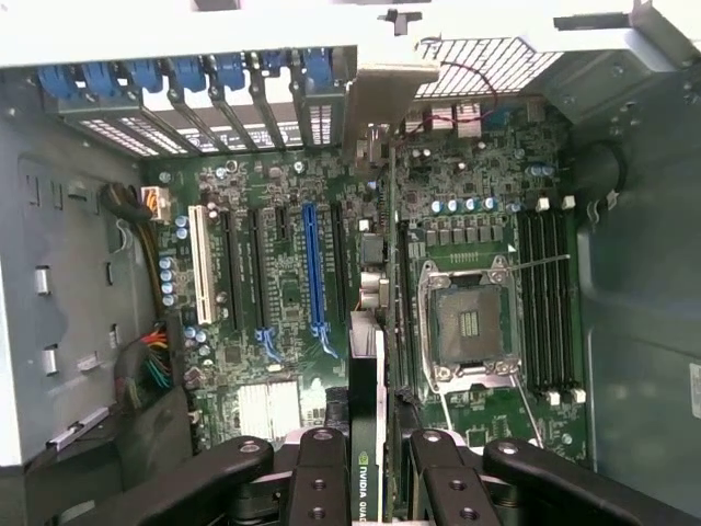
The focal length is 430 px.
Question: Is the separation between pixel [69, 482] and the camera under 400 millimeters? Yes or no?
Answer: yes

Question: How much more distant than pixel [507, 72] is pixel [510, 240], in mm?
Answer: about 92 millimeters

Question: the depth at pixel [446, 189], in mm?
Answer: about 330 millimeters

Question: What's nearer the camera in this picture, pixel [66, 161] or pixel [595, 33]?
Answer: pixel [595, 33]

Question: How far into the scene is pixel [217, 507], counting from the camera, in mm?
Answer: about 88 millimeters

Question: Straight-line distance, pixel [510, 240] to pixel [446, 189], in mm?
Answer: about 64 millimeters

